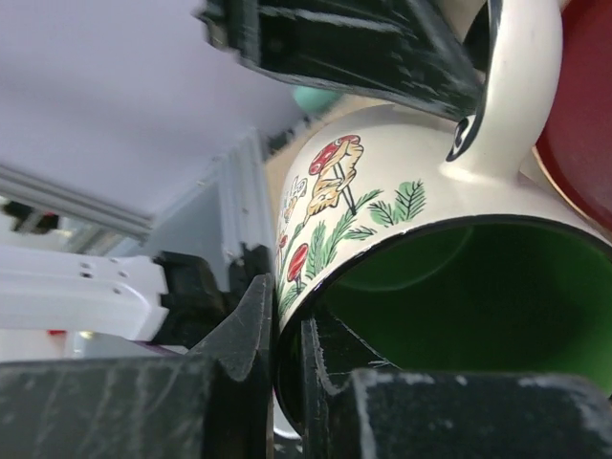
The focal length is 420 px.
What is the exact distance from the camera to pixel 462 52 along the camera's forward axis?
12.9cm

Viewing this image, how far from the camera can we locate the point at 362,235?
99 millimetres

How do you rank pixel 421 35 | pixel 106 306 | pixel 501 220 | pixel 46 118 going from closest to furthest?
pixel 501 220, pixel 421 35, pixel 106 306, pixel 46 118

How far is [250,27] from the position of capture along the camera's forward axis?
145mm

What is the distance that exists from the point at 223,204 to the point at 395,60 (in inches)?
19.47

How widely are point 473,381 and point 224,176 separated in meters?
0.620

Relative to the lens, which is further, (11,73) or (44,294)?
(11,73)

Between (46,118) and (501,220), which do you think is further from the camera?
(46,118)

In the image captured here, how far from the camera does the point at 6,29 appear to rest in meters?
0.433

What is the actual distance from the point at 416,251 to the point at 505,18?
103 millimetres

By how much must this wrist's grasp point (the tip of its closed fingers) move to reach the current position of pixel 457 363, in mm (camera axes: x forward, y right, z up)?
(10, 64, -23)

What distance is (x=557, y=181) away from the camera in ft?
1.036

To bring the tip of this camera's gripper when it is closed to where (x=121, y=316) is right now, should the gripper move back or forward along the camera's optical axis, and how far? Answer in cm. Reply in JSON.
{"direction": "forward", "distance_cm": 19.9}

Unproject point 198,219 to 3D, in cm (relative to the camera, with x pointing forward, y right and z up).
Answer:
(64.5, -16.9, 1.6)

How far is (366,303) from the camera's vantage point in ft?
0.583

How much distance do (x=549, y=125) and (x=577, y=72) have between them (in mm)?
48

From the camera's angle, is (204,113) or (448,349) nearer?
(448,349)

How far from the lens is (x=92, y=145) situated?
591 mm

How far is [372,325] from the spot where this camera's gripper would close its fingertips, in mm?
42

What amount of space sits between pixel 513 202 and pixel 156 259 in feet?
1.147

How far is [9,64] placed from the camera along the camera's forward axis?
46.7 cm

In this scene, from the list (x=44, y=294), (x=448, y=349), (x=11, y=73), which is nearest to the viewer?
(x=448, y=349)

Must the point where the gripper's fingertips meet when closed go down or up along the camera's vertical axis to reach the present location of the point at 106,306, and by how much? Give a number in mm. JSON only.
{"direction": "down", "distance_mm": 35}

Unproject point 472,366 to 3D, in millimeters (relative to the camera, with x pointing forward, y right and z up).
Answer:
(154, 62, -51)

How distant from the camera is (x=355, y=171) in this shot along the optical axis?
0.121 meters

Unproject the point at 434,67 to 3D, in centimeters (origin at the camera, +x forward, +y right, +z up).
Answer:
(13.2, 4.0, 5.1)

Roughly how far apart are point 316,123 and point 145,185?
316mm
